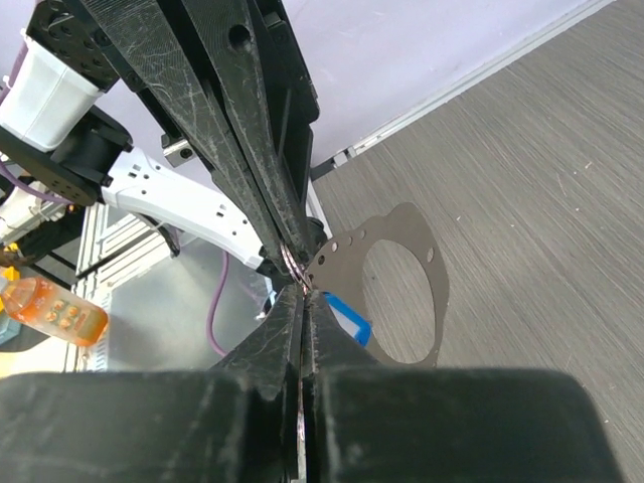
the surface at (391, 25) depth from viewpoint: 0.692 metres
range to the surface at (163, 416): 0.032 metres
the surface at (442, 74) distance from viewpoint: 0.779 metres
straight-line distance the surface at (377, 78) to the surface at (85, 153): 0.496 metres
